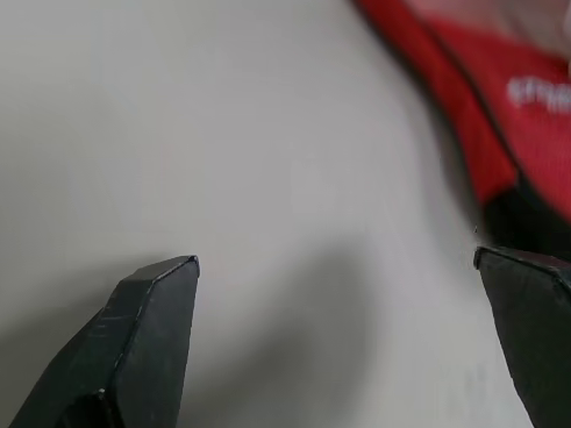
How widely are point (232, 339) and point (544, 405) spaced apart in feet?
0.22

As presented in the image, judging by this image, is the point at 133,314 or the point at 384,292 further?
the point at 384,292

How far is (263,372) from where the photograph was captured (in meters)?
0.11

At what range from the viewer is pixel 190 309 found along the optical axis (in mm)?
93

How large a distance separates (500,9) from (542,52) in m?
0.03

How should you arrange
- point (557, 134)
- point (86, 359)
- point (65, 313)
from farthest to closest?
point (557, 134), point (65, 313), point (86, 359)

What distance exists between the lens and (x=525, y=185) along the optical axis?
0.15 meters

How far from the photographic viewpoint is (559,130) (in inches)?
7.06

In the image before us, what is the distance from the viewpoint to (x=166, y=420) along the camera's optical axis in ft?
0.25

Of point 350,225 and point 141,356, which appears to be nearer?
point 141,356

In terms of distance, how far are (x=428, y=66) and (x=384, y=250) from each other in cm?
8.2

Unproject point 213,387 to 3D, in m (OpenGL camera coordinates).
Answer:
(-0.016, -0.040, -0.105)

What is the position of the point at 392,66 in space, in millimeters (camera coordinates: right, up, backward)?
(44, 60, -187)

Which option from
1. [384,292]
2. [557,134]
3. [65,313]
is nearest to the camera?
[65,313]

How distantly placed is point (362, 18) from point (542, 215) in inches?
4.32

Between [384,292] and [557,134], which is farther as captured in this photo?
[557,134]

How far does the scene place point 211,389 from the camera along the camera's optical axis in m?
0.10

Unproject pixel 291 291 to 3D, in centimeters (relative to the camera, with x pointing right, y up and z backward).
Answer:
(0.2, -2.1, -12.4)

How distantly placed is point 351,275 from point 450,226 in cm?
4.8

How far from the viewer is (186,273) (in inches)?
3.65

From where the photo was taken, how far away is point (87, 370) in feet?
0.20

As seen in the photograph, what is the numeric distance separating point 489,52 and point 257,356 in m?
0.16

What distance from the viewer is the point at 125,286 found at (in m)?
0.08
